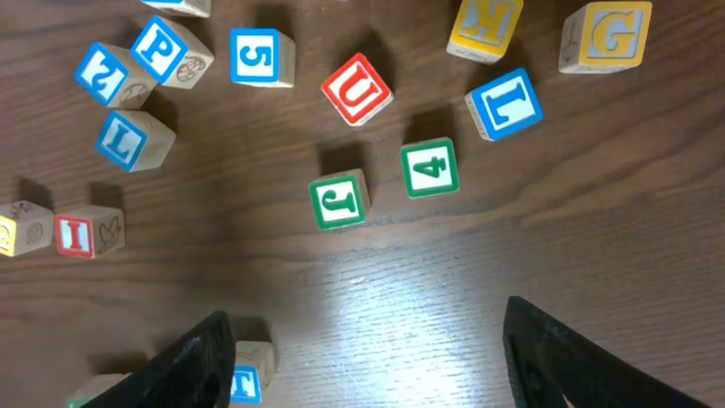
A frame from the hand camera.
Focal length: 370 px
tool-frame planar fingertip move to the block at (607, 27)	right: 4.9 inches and up: 3.0 inches
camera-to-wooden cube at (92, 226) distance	10.1 inches
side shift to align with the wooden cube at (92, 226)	left: 7.4 inches
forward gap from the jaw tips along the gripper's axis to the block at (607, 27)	5.2 inches
